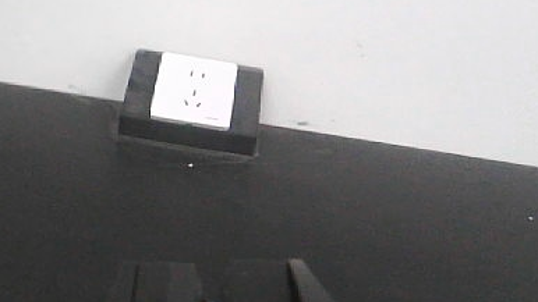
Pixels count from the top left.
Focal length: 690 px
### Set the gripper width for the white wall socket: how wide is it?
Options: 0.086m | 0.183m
0.086m

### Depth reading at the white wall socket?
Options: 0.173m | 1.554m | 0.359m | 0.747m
0.747m

